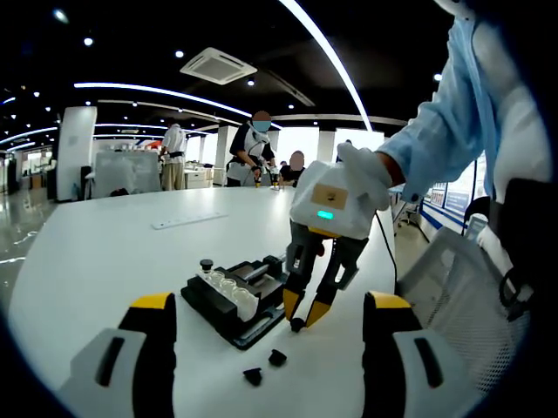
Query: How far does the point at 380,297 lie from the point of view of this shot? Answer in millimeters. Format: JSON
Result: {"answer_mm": 82}
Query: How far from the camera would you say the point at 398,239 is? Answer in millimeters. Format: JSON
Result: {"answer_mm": 2814}
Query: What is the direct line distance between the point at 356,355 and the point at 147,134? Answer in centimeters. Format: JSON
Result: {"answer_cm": 752.3}
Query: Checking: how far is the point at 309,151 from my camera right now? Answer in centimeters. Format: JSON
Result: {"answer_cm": 543.9}
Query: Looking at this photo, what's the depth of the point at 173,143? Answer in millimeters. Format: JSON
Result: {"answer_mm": 2414}
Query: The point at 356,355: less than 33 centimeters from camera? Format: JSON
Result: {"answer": true}
